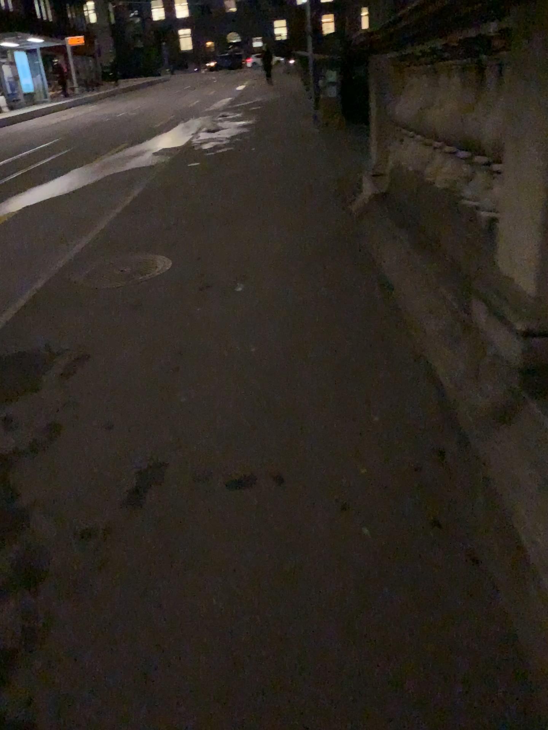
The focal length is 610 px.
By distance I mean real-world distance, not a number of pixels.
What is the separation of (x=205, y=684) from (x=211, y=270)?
3171 mm

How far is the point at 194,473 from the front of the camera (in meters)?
2.18

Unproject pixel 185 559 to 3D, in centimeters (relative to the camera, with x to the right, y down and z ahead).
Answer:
(-26, 61, 182)

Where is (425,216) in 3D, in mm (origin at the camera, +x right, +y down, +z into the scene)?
(795, -732, 3156)

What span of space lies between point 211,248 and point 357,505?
3219 mm

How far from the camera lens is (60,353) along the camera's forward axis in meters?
3.28

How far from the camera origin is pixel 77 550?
1913 mm

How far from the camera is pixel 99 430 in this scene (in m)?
2.53

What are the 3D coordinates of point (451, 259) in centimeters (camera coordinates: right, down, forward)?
(74, -40, 251)

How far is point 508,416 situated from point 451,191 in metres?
1.48

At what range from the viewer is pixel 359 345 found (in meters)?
2.96

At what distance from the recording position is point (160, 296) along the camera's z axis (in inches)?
154

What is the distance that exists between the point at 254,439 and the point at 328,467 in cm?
36

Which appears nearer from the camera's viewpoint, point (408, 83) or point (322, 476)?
point (322, 476)

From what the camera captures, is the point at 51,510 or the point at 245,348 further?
the point at 245,348

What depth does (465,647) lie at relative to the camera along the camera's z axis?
144 centimetres

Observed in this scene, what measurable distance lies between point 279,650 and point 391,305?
2117 millimetres

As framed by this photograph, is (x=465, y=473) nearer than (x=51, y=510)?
Yes

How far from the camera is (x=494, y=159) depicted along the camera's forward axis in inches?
88.2

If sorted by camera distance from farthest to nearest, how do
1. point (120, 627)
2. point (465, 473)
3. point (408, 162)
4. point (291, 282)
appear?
1. point (291, 282)
2. point (408, 162)
3. point (465, 473)
4. point (120, 627)

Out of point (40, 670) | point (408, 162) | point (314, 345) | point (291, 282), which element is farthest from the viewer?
point (291, 282)

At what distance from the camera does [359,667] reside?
56.1 inches

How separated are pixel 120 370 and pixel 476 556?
193cm
